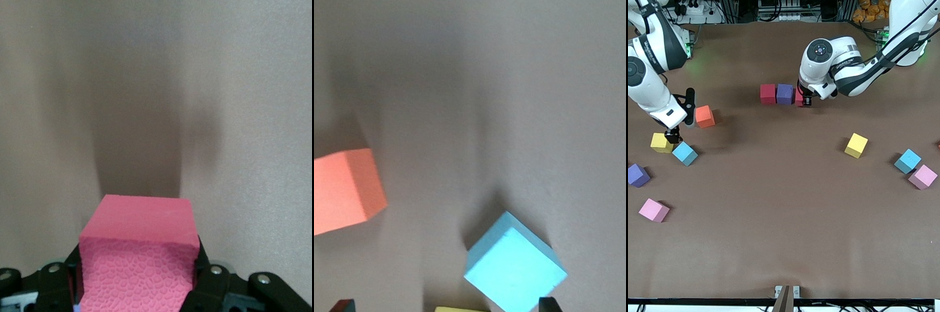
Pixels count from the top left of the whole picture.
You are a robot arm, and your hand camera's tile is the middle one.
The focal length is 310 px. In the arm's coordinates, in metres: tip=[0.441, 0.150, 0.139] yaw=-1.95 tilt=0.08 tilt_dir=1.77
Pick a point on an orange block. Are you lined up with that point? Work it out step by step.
Orange block: pixel (329, 193)
Spot straight below the gripper: (466, 225)
Offset right in the image ≈ -0.103 m
Offset up in the image ≈ 0.043 m
Image right, in the arm's axes = (cos(yaw), sin(yaw)) = (cos(-1.95), sin(-1.95)) = (-0.370, -0.929)
Image up, in the arm's axes = (-sin(yaw), cos(yaw)) = (0.929, -0.370)
Move = offset right × image right + offset up × image up = -0.103 × (-0.370, -0.929) + 0.043 × (0.929, -0.370) = (0.078, 0.080) m
Goal = tip + move = (0.441, 0.150) + (0.078, 0.080) = (0.519, 0.230) m
Distance to move = √(0.078² + 0.080²) = 0.112 m
Lined up (within 0.02 m)? 0.112 ≥ 0.02, so no
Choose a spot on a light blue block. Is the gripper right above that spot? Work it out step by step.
Light blue block: pixel (514, 266)
Spot straight below the gripper: (466, 225)
Offset right in the image ≈ 0.042 m
Offset up in the image ≈ -0.017 m
Image right, in the arm's axes = (cos(yaw), sin(yaw)) = (cos(-1.95), sin(-1.95)) = (-0.370, -0.929)
Image up, in the arm's axes = (-sin(yaw), cos(yaw)) = (0.929, -0.370)
Move = offset right × image right + offset up × image up = 0.042 × (-0.370, -0.929) + (-0.017) × (0.929, -0.370) = (-0.031, -0.033) m
Goal = tip + move = (0.441, 0.150) + (-0.031, -0.033) = (0.410, 0.117) m
Distance to move = √((-0.031)² + (-0.033)²) = 0.045 m
Lined up (within 0.02 m)? 0.045 ≥ 0.02, so no
